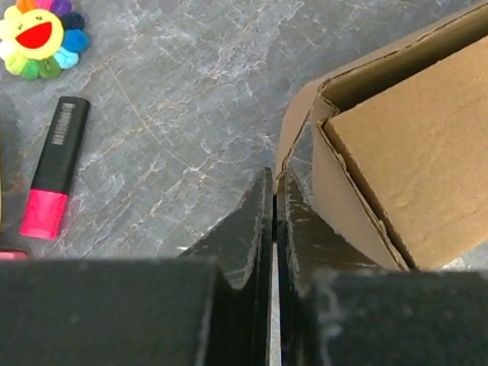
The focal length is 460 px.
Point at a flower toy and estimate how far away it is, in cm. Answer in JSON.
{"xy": [44, 40], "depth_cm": 35.4}
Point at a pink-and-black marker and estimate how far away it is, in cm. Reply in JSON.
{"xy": [57, 164], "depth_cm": 33.0}
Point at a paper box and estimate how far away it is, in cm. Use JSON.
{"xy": [459, 127], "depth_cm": 15.6}
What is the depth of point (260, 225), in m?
0.096
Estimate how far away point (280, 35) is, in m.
0.365
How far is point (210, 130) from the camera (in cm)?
34.7
